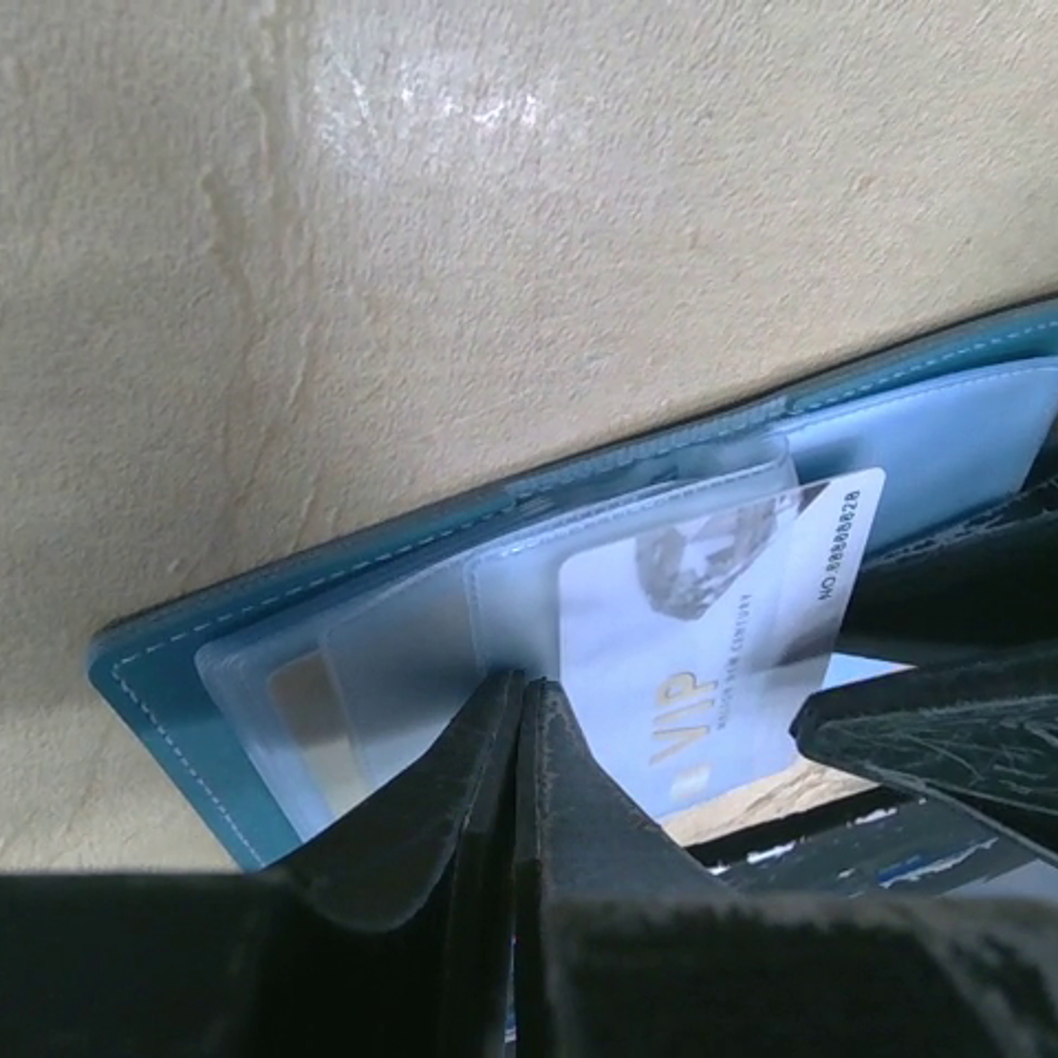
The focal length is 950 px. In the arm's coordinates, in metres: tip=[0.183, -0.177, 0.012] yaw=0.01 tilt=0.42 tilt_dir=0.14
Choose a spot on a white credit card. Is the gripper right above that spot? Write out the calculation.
White credit card: pixel (704, 605)
Going straight down, the gripper lands at: (496, 642)
Error right in the picture ≈ 0.031 m
Error up in the picture ≈ 0.008 m
Picture right, in the arm's axes = (cos(yaw), sin(yaw)) = (cos(0.01), sin(0.01)) = (1.000, 0.010)
Picture up, in the arm's axes = (-sin(yaw), cos(yaw)) = (-0.010, 1.000)
Move = error right · picture right + error up · picture up = 0.031 · (1.000, 0.010) + 0.008 · (-0.010, 1.000) = (0.031, 0.008) m
Target = tip + move = (0.183, -0.177) + (0.031, 0.008) = (0.214, -0.169) m
Length of the move = √(0.031² + 0.008²) = 0.032 m
Lined up (within 0.02 m)? 0.032 ≥ 0.02, so no
